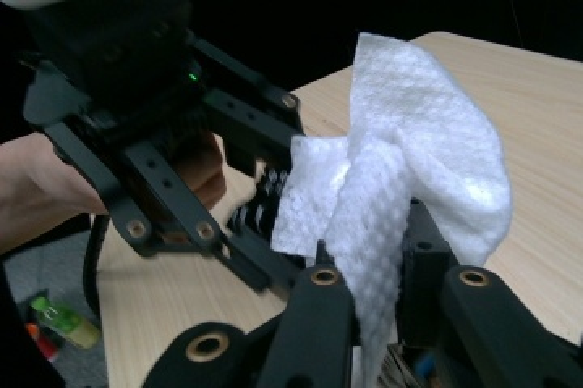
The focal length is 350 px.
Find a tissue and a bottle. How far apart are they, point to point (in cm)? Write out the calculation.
Tissue: pixel (405, 170), depth: about 9.0 cm
Bottle: pixel (62, 322), depth: about 92.5 cm
Difference in the image plane: about 83.4 cm
Depth difference = 92.5 - 9.0 = 83.5 cm
Straight-line distance = sqrt(difference in the image plane^2 + depth difference^2) = sqrt(83.4^2 + 83.5^2) = 118.0 cm
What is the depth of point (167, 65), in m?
0.136
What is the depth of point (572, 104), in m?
0.389
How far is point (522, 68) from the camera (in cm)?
47.1
